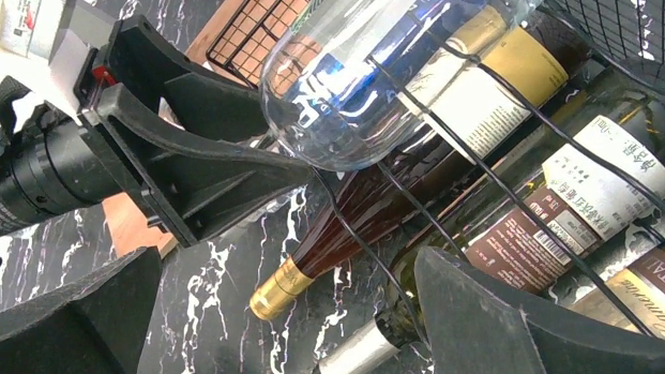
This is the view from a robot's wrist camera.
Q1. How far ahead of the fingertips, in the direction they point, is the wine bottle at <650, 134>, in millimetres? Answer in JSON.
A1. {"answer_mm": 96}

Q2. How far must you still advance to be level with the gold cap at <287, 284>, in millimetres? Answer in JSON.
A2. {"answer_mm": 113}

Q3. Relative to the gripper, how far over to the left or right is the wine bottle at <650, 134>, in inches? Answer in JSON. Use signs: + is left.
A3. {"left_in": -7.6}

